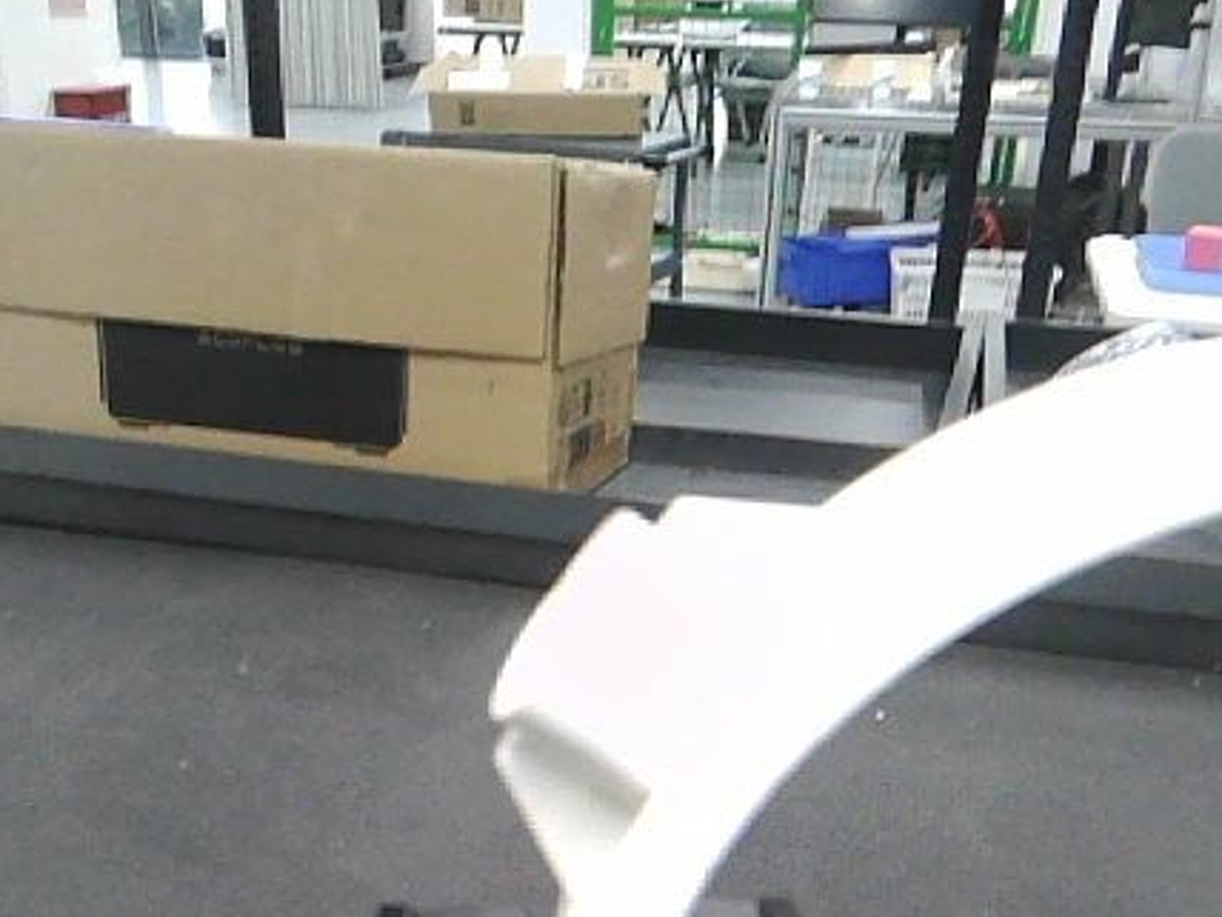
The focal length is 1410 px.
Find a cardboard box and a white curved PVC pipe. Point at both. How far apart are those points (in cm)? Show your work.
Cardboard box: pixel (426, 312), depth ~ 100.7 cm
White curved PVC pipe: pixel (706, 641), depth ~ 9.7 cm
Gap in the image plane ~ 25.3 cm
Depth gap = 100.7 - 9.7 = 91.0 cm
Distance = sqrt(gap in the image plane**2 + depth gap**2) = sqrt(25.3**2 + 91.0**2) = 94.5 cm
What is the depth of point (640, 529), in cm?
10.9
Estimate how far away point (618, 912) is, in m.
0.090
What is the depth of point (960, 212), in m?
1.922
